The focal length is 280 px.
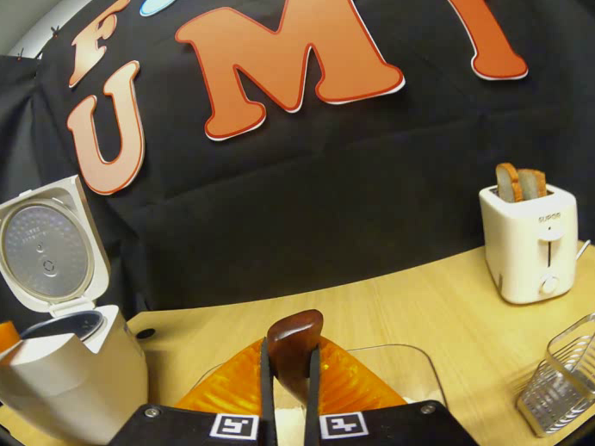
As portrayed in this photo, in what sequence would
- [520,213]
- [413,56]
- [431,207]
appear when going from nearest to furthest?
[520,213], [413,56], [431,207]

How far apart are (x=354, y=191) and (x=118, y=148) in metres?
0.512

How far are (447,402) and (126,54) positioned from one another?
0.881 metres

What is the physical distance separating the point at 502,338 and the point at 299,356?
326 mm

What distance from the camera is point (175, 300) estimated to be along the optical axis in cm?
63.9

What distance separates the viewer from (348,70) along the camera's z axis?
39.1cm

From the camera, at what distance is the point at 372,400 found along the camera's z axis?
0.254ft

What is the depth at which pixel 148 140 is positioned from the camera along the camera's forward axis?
0.479 m

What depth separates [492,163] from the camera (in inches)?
16.70

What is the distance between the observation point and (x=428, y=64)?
37.1 cm

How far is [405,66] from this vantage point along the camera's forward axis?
379 millimetres

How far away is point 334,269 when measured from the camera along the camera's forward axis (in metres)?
0.545

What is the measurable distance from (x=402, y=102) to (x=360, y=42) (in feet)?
0.461

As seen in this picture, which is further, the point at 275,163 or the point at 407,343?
the point at 275,163

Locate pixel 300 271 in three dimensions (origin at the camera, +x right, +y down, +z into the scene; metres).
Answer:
(0.008, 0.113, 0.557)

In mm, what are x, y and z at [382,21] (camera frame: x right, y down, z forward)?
(158, -405, 349)

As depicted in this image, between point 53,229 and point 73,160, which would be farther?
point 73,160

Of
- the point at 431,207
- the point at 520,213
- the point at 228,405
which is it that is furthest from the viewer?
the point at 431,207

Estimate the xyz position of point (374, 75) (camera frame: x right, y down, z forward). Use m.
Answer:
(0.132, -0.280, 0.390)

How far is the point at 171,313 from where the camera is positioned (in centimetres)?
63.0

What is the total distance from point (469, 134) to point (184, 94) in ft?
1.761

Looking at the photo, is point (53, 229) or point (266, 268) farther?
point (266, 268)

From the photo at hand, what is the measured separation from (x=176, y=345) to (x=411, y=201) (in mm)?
558
